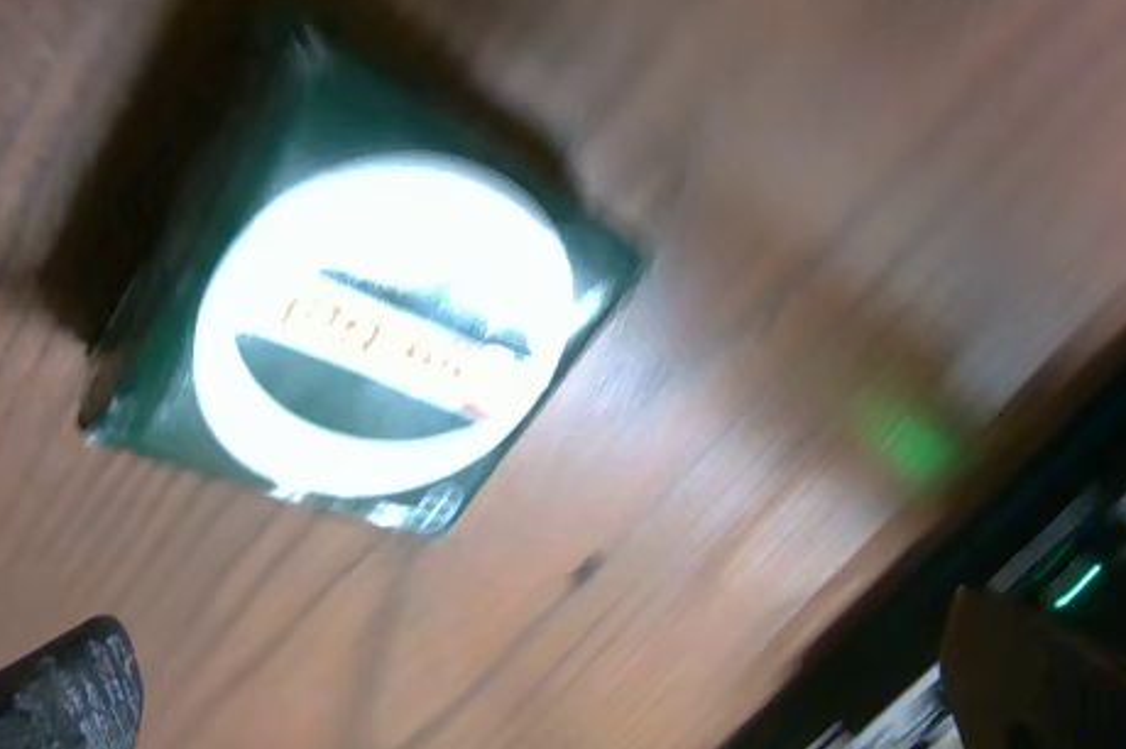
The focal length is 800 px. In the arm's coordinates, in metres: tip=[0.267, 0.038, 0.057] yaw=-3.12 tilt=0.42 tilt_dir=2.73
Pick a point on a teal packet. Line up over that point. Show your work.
Teal packet: pixel (378, 287)
Spot straight below the gripper: (419, 455)
Error right in the image ≈ -0.003 m
Error up in the image ≈ 0.031 m
Image right, in the arm's axes = (cos(yaw), sin(yaw)) = (cos(-3.12), sin(-3.12)) = (-1.000, -0.022)
Image up, in the arm's axes = (-sin(yaw), cos(yaw)) = (0.022, -1.000)
Move = error right × image right + error up × image up = -0.003 × (-1.000, -0.022) + 0.031 × (0.022, -1.000) = (0.004, -0.031) m
Goal = tip + move = (0.267, 0.038) + (0.004, -0.031) = (0.271, 0.007) m
Distance to move = √(0.004² + (-0.031)²) = 0.031 m
Lined up before moving (within 0.02 m)? 0.031 ≥ 0.02, so no
